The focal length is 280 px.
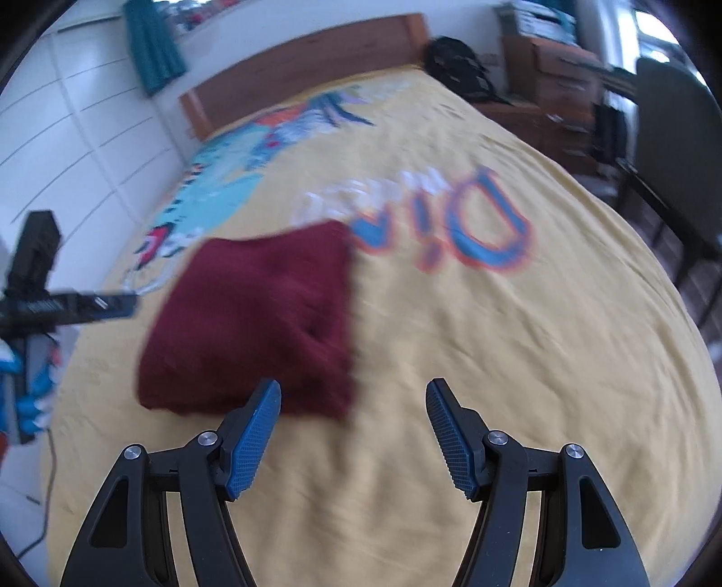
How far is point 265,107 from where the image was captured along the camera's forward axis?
4.261 feet

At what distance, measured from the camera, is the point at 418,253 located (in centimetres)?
32.0

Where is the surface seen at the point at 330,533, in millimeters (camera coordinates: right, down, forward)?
(-20, 176, 166)

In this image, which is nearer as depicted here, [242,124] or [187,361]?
[187,361]

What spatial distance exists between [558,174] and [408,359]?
1.555 feet

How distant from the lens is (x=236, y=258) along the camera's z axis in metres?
0.32

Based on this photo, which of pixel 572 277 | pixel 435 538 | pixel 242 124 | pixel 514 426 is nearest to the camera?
pixel 435 538

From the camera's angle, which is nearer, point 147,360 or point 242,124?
point 147,360

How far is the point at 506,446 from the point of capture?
67mm

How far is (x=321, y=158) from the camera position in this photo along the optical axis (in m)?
0.64

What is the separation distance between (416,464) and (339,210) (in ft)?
1.26

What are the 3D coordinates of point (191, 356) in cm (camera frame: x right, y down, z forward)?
(-14.7, 4.3, 21.8)

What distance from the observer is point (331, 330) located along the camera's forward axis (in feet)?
0.86

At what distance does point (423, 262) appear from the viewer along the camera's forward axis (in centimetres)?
31.0

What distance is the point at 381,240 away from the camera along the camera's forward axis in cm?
35.0

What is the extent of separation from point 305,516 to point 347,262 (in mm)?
277

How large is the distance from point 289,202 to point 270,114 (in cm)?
108.7
